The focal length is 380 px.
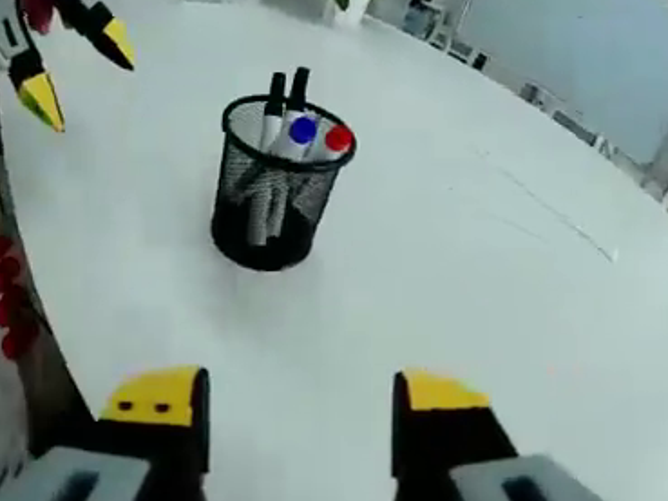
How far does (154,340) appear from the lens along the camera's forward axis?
20.8 centimetres

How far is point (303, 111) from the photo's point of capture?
0.26m

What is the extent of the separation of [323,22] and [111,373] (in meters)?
0.98

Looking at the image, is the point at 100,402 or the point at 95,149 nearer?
the point at 100,402

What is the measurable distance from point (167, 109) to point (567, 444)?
511mm

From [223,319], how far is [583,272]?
420 millimetres

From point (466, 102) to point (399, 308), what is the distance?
1.976ft

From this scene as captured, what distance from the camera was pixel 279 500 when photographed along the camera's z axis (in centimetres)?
16.9

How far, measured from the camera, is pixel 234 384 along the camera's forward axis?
20.8 cm

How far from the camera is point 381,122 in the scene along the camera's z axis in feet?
1.68

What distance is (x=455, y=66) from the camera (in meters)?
0.96

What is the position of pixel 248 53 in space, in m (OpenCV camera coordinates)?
(-0.141, -0.330, 0.568)

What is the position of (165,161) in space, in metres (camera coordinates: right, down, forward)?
(-0.154, -0.078, 0.319)

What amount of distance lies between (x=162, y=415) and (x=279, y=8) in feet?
3.52

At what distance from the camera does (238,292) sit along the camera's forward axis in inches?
9.98

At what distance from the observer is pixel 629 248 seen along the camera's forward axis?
0.50 meters

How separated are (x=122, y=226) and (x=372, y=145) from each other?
1.014 feet

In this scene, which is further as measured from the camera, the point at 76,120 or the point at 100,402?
the point at 76,120

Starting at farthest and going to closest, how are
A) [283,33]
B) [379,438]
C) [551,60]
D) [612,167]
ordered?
[551,60], [612,167], [283,33], [379,438]

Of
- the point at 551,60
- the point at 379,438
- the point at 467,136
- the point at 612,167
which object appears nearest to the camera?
the point at 379,438

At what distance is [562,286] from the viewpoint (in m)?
0.37

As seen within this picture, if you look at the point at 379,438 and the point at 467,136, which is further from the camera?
the point at 467,136

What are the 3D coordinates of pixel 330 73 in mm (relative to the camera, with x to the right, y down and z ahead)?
(-3, -298, 595)
